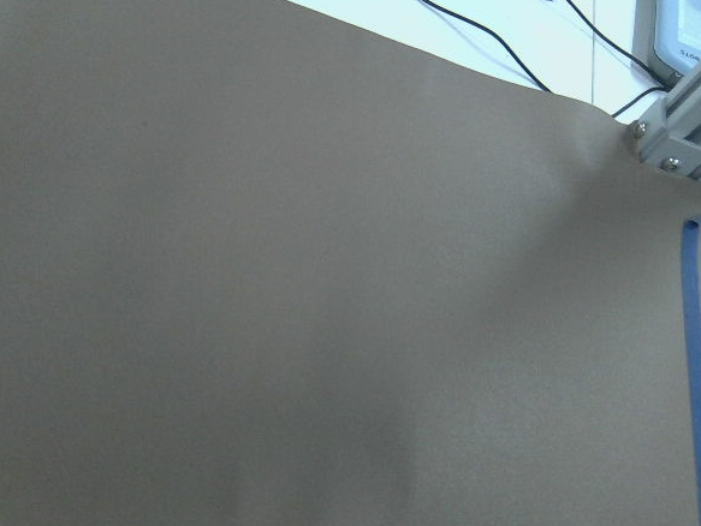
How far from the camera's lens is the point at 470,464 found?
214mm

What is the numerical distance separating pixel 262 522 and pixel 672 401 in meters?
0.186

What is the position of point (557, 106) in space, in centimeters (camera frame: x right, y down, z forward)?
(12.0, -9.1, 32.5)

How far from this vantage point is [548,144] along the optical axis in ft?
1.017

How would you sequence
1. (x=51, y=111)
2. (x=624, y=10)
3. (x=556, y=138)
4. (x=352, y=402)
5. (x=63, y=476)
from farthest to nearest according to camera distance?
(x=624, y=10)
(x=556, y=138)
(x=51, y=111)
(x=352, y=402)
(x=63, y=476)

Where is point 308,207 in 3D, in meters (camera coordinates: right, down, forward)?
(-0.019, -0.025, 0.256)

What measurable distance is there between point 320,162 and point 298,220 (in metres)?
0.036

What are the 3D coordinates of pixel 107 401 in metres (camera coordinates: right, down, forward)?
(-0.085, 0.049, 0.197)

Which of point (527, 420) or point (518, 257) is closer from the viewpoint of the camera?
point (527, 420)

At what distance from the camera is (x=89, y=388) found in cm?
19.8

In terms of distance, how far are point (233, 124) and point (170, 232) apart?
0.067 m

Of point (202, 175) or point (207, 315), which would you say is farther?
point (202, 175)

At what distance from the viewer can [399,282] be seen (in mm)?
246

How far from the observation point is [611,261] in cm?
27.9

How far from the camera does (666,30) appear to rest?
0.548 meters

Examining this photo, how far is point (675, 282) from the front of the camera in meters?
0.282

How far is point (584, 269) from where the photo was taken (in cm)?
27.3

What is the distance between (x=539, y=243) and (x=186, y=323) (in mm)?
170

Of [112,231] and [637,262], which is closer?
[112,231]

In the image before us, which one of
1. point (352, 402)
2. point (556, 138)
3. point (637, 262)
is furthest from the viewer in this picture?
point (556, 138)

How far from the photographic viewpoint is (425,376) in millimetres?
228

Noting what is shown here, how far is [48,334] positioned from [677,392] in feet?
0.868

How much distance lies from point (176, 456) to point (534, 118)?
255 mm
